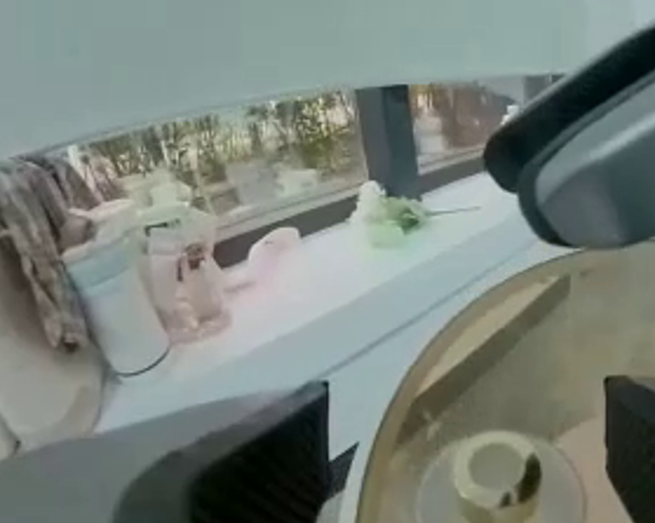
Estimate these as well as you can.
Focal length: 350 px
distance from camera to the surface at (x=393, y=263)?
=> 601 millimeters
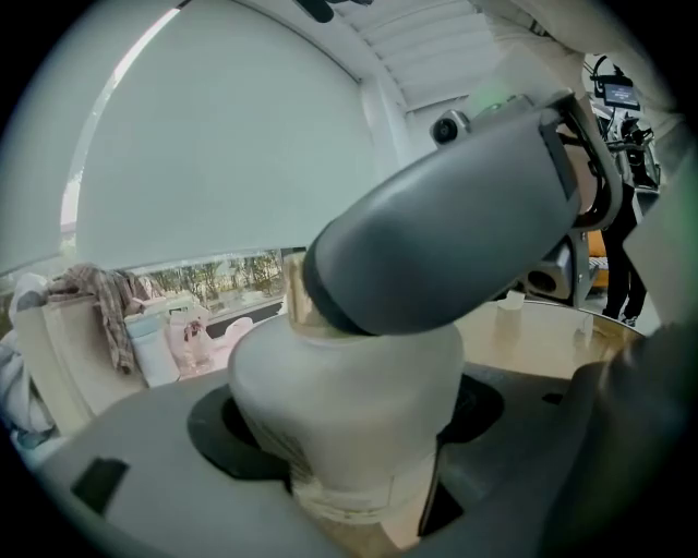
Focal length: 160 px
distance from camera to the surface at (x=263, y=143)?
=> 567 millimeters
